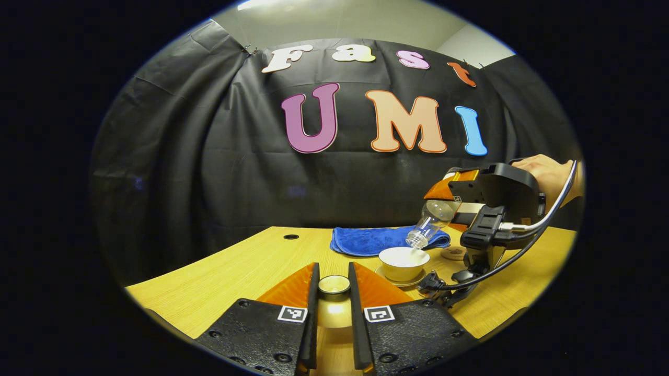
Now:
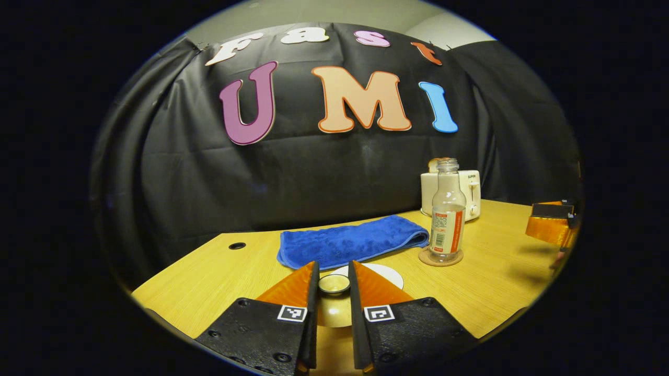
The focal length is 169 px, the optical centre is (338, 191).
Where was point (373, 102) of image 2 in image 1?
[416, 126]
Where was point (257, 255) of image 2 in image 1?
[312, 243]
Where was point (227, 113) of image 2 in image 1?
[289, 123]
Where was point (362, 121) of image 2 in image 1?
[406, 143]
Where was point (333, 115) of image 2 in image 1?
[383, 136]
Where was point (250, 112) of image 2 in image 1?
[313, 125]
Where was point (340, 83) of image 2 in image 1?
[389, 107]
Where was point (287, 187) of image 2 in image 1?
[340, 193]
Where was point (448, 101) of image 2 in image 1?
[480, 125]
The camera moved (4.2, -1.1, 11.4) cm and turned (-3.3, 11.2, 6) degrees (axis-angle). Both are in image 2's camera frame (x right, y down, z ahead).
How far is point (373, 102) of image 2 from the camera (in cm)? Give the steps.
Match in image 1: (416, 126)
Lens distortion: too large to triangulate
Depth by eye: about 49.2 cm
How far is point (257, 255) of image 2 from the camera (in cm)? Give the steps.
Match in image 1: (312, 243)
Lens distortion: too large to triangulate
Depth by eye: about 34.4 cm
